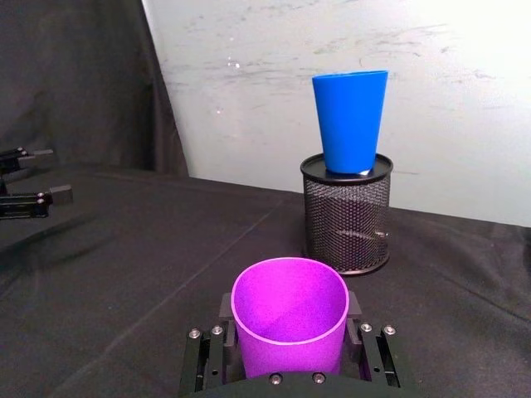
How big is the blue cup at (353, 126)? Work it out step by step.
Real size ≈ 8.3 cm
Endpoints: (349, 73), (358, 172)
Apparent size = √((358 − 349)² + (172 − 73)²) = 99 px
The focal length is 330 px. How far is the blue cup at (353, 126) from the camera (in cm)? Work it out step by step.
Depth = focal length × real size ÷ apparent size = 330 × 8.3 ÷ 99 = 27.7 cm
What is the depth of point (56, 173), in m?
0.733
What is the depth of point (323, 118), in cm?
27.8
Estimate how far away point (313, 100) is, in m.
0.715
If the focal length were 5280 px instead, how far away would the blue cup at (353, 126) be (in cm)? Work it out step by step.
Depth = focal length × real size ÷ apparent size = 5280 × 8.3 ÷ 99 = 442.7 cm
